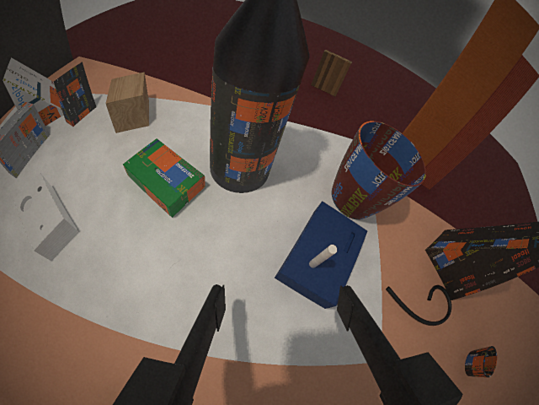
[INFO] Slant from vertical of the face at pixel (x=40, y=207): 90°
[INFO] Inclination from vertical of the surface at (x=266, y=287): 90°
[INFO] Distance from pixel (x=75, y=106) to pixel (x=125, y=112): 101 millimetres
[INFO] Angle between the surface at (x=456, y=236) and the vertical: 24°
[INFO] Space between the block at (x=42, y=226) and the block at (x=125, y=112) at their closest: 111 millimetres
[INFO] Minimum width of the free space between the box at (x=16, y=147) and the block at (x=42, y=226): 76 millimetres
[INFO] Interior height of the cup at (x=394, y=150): 90 millimetres
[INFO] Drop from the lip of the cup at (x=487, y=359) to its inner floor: 31 millimetres
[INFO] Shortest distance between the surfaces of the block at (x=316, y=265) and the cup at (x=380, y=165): 14 millimetres
